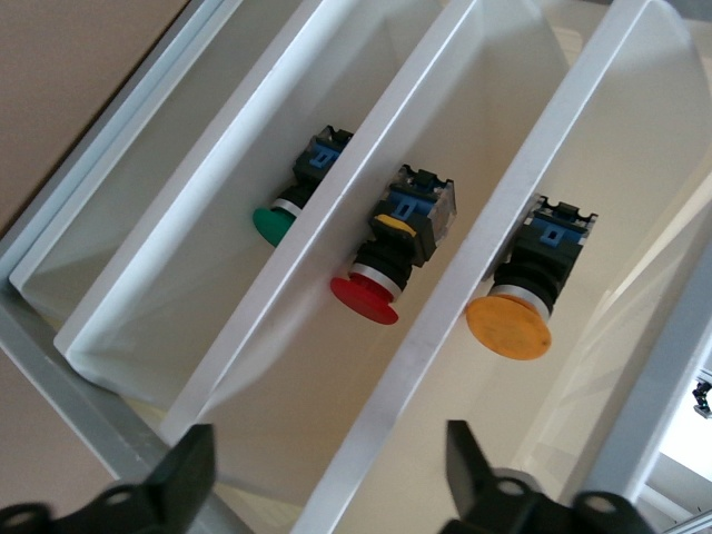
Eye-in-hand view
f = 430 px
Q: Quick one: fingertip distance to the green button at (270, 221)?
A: Approx. 5.0 inches
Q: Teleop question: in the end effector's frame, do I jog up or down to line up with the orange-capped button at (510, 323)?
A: Up
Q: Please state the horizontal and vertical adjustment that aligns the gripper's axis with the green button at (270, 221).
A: Left by 1.6 inches, up by 3.3 inches
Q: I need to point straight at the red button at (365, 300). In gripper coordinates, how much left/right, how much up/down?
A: Right by 0.5 inches, up by 1.7 inches
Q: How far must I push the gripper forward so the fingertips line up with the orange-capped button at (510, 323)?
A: Approx. 1.1 inches
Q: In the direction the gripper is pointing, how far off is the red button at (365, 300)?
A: Approx. 2.0 inches
